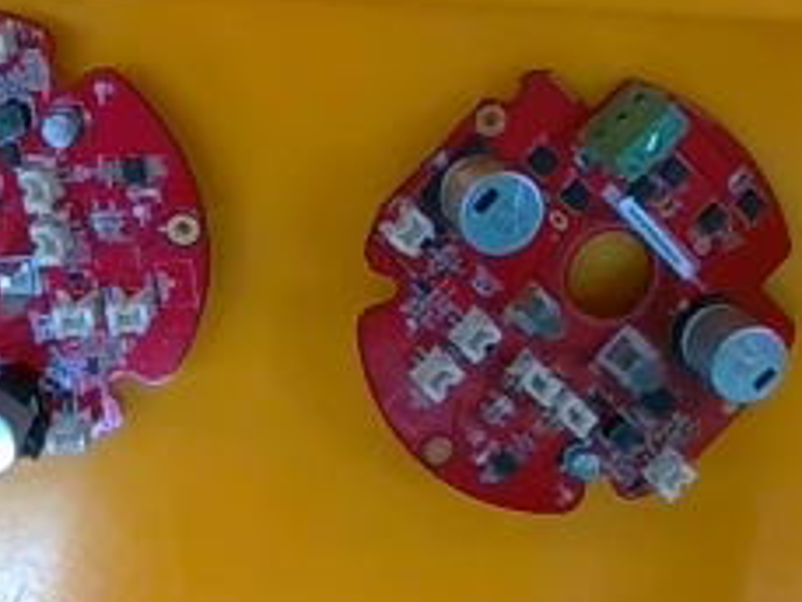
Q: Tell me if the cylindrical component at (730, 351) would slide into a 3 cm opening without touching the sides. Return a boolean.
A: True
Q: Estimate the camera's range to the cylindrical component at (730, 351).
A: The cylindrical component at (730, 351) sits about 26.9 cm away.
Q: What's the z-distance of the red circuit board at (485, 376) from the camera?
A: That's 27.6 cm.
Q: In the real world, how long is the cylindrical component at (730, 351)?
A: Around 2.1 cm long.
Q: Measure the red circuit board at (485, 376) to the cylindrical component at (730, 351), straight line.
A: I get 4.8 cm.
